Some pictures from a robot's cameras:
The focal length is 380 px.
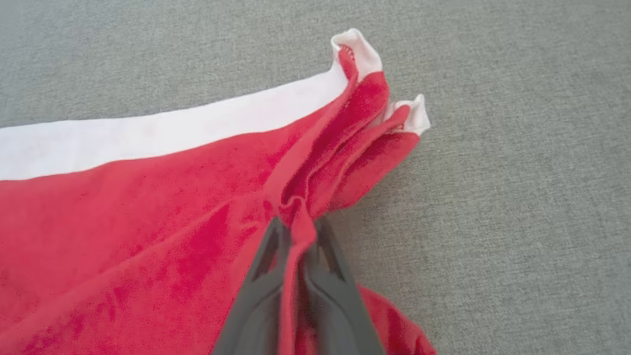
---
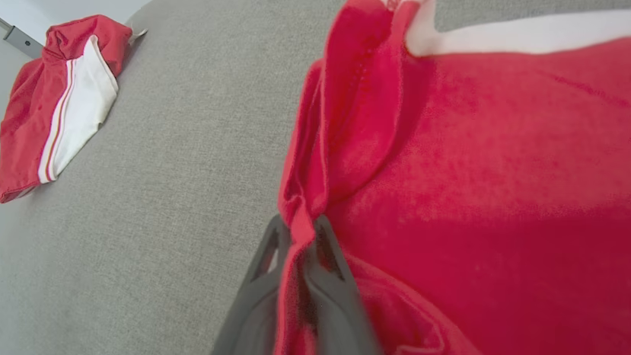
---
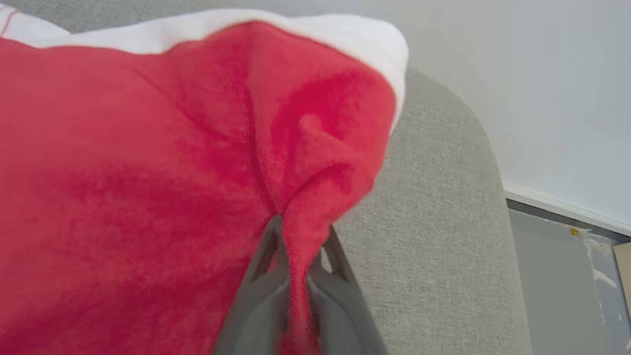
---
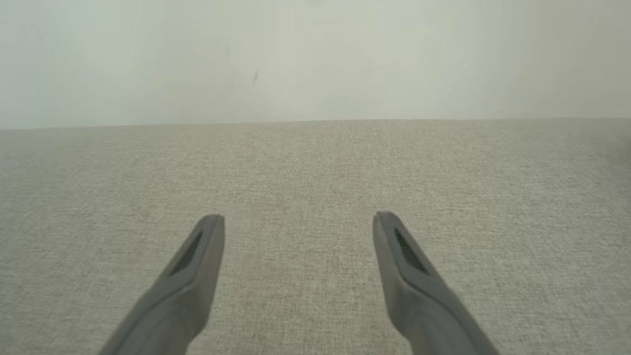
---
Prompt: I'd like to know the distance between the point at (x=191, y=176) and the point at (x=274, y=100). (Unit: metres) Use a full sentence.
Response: Between the point at (x=191, y=176) and the point at (x=274, y=100), the distance is 0.274 m.

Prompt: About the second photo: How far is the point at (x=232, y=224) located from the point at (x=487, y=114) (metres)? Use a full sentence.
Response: The straight-line distance between the point at (x=232, y=224) and the point at (x=487, y=114) is 0.149 m.

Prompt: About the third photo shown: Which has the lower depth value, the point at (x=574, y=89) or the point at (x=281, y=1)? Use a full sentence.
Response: Checking the point at (x=574, y=89) against the point at (x=281, y=1), the one with less depth is the point at (x=281, y=1).

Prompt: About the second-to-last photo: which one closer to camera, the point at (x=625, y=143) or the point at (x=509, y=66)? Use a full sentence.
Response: In the depth comparison of the point at (x=625, y=143) and the point at (x=509, y=66), the closer one is the point at (x=509, y=66).

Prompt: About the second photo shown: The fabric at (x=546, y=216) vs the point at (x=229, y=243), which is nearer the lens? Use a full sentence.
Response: Checking the fabric at (x=546, y=216) against the point at (x=229, y=243), the one with less depth is the fabric at (x=546, y=216).

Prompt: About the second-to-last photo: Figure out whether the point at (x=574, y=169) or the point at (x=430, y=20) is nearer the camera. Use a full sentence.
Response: Between the point at (x=430, y=20) and the point at (x=574, y=169), the one more in the foreground is the point at (x=430, y=20).

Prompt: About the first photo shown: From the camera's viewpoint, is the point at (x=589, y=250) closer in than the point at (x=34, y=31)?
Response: yes

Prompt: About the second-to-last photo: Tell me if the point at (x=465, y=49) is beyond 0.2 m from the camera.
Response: yes

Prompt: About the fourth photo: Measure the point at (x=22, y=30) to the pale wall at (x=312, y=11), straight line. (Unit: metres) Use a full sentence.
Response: The distance from the point at (x=22, y=30) to the pale wall at (x=312, y=11) is 0.385 m.

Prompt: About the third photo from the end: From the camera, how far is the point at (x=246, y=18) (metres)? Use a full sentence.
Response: Seen from the camera, the point at (x=246, y=18) lies at a depth of 0.329 m.

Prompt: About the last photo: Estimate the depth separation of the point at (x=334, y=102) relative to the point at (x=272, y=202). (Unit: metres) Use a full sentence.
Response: Depth-wise, the point at (x=334, y=102) exceeds the point at (x=272, y=202) by 0.282 m.

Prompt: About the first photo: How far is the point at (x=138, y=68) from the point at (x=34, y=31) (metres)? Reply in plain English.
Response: Straight-line distance, the point at (x=138, y=68) to the point at (x=34, y=31): 0.118 m.

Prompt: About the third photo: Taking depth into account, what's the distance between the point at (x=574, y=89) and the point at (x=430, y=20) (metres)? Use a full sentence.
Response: Measured point to point, the point at (x=574, y=89) and the point at (x=430, y=20) are 0.212 m apart.

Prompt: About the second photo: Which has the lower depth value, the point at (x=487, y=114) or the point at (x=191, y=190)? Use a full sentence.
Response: Out of the point at (x=487, y=114) and the point at (x=191, y=190), closest to the camera is the point at (x=487, y=114).

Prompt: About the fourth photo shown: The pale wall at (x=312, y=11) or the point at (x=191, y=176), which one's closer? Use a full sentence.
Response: Of the point at (x=191, y=176) and the pale wall at (x=312, y=11), the lower depth value goes to the point at (x=191, y=176).

